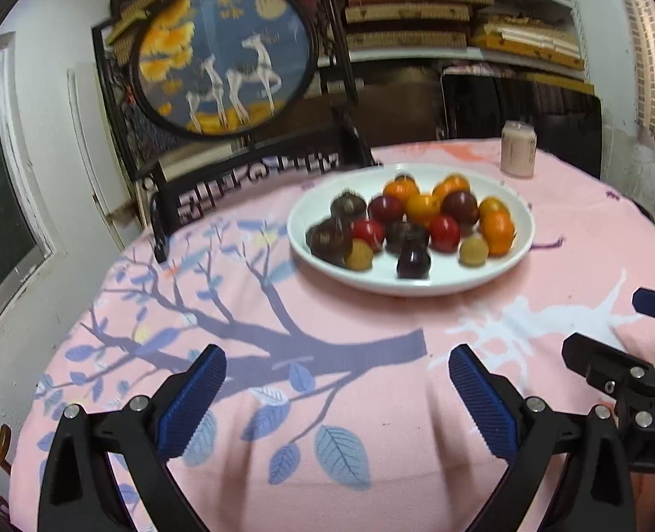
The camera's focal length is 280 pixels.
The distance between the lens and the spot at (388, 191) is 0.302 metres.
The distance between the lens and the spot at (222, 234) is 0.367 metres.
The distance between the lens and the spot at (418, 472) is 0.109 metres.
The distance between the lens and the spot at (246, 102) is 0.368 metres.
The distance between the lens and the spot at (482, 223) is 0.219 metres.
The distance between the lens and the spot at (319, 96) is 0.998 metres.
